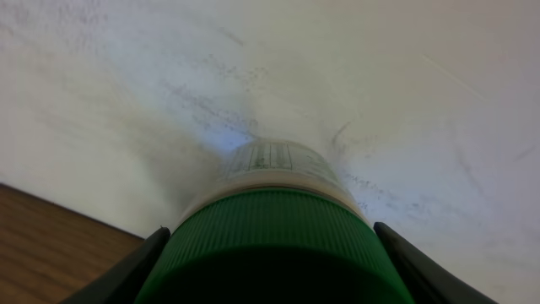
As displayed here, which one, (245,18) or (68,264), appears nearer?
(245,18)

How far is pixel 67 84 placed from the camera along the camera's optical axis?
0.14 metres

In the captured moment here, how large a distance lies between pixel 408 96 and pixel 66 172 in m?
0.22

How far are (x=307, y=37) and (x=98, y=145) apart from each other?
140 millimetres

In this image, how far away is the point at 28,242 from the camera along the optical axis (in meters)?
0.19

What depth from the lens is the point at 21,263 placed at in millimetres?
178

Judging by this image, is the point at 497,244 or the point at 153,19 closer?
the point at 153,19

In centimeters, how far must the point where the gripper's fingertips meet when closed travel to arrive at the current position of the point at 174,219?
12.9

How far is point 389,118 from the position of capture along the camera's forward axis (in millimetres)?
135

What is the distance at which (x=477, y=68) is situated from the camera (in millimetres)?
117

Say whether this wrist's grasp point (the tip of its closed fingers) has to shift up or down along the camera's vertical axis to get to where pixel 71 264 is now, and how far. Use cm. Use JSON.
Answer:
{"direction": "down", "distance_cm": 4.5}

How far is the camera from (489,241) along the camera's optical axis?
0.18 m

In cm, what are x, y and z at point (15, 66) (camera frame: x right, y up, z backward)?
(-13.2, 4.4, -14.3)

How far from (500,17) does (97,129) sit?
7.98 inches

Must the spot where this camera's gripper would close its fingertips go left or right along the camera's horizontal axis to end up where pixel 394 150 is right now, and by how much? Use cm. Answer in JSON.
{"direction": "right", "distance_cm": 6.7}

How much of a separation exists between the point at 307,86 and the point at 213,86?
4.6 cm

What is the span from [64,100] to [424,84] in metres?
0.19

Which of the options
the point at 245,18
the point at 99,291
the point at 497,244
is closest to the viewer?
the point at 99,291

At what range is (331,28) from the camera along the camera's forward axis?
0.12 m

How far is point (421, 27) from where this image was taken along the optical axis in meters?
0.11

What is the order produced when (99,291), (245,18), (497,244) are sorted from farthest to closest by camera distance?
1. (497,244)
2. (245,18)
3. (99,291)

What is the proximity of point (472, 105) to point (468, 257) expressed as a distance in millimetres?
122

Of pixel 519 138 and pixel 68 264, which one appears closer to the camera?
pixel 519 138

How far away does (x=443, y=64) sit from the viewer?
4.63 inches

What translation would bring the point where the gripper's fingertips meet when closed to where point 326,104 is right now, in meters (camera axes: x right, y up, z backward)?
(0.029, 0.058, -0.039)

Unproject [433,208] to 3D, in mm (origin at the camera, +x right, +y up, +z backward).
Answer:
(101, -35, -165)

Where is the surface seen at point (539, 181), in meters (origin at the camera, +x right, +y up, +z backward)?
(0.145, -0.017, -0.145)
